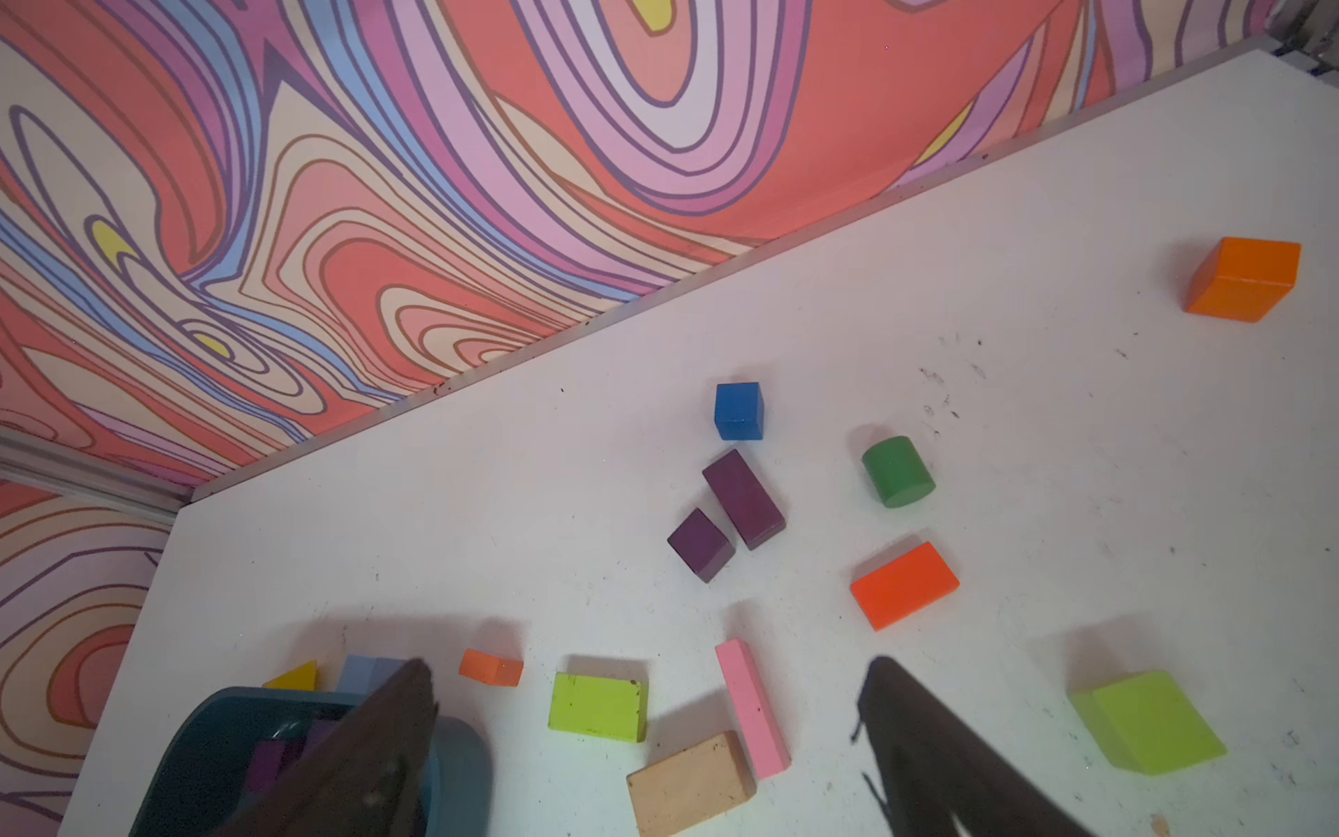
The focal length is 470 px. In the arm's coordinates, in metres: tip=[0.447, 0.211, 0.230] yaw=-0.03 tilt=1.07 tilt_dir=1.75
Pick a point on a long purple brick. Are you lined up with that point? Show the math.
Long purple brick: at (755, 515)
Spot straight below the gripper: (783, 720)
Error right in the picture ≈ 0.000 m
Error up in the picture ≈ 0.108 m
Picture right, in the arm's axes = (cos(yaw), sin(yaw)) = (cos(-0.03), sin(-0.03)) = (1.000, -0.030)
Picture up, in the arm's axes = (-sin(yaw), cos(yaw)) = (0.030, 1.000)
Move = error right · picture right + error up · picture up = 0.000 · (1.000, -0.030) + 0.108 · (0.030, 1.000) = (0.003, 0.108) m
New position = tip + move = (0.447, 0.211) + (0.003, 0.108) = (0.450, 0.319) m
Length of the move = √(0.003² + 0.108²) = 0.108 m
Lined up (within 0.02 m)? 0.108 ≥ 0.02, so no
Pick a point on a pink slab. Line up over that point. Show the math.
Pink slab: at (769, 754)
Spot straight below the gripper: (783, 720)
Error right in the picture ≈ -0.006 m
Error up in the picture ≈ -0.014 m
Picture right, in the arm's axes = (cos(yaw), sin(yaw)) = (cos(-0.03), sin(-0.03)) = (1.000, -0.030)
Picture up, in the arm's axes = (-sin(yaw), cos(yaw)) = (0.030, 1.000)
Move = error right · picture right + error up · picture up = -0.006 · (1.000, -0.030) + (-0.014) · (0.030, 1.000) = (-0.006, -0.014) m
New position = tip + move = (0.447, 0.211) + (-0.006, -0.014) = (0.441, 0.197) m
Length of the move = √((-0.006)² + (-0.014)²) = 0.015 m
Lined up already (within 0.02 m)? 0.015 < 0.02, so yes
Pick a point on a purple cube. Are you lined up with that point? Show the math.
Purple cube: at (704, 547)
Spot straight below the gripper: (783, 720)
Error right in the picture ≈ -0.034 m
Error up in the picture ≈ 0.087 m
Picture right, in the arm's axes = (cos(yaw), sin(yaw)) = (cos(-0.03), sin(-0.03)) = (1.000, -0.030)
Picture up, in the arm's axes = (-sin(yaw), cos(yaw)) = (0.030, 1.000)
Move = error right · picture right + error up · picture up = -0.034 · (1.000, -0.030) + 0.087 · (0.030, 1.000) = (-0.031, 0.088) m
New position = tip + move = (0.447, 0.211) + (-0.031, 0.088) = (0.416, 0.299) m
Length of the move = √((-0.031)² + 0.088²) = 0.093 m
Lined up (within 0.02 m)? 0.093 ≥ 0.02, so no
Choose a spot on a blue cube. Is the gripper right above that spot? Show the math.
Blue cube: at (736, 396)
Spot straight below the gripper: (783, 720)
Error right in the picture ≈ -0.002 m
Error up in the picture ≈ 0.186 m
Picture right, in the arm's axes = (cos(yaw), sin(yaw)) = (cos(-0.03), sin(-0.03)) = (1.000, -0.030)
Picture up, in the arm's axes = (-sin(yaw), cos(yaw)) = (0.030, 1.000)
Move = error right · picture right + error up · picture up = -0.002 · (1.000, -0.030) + 0.186 · (0.030, 1.000) = (0.004, 0.186) m
New position = tip + move = (0.447, 0.211) + (0.004, 0.186) = (0.451, 0.397) m
Length of the move = √(0.004² + 0.186²) = 0.186 m
Lined up (within 0.02 m)? 0.186 ≥ 0.02, so no
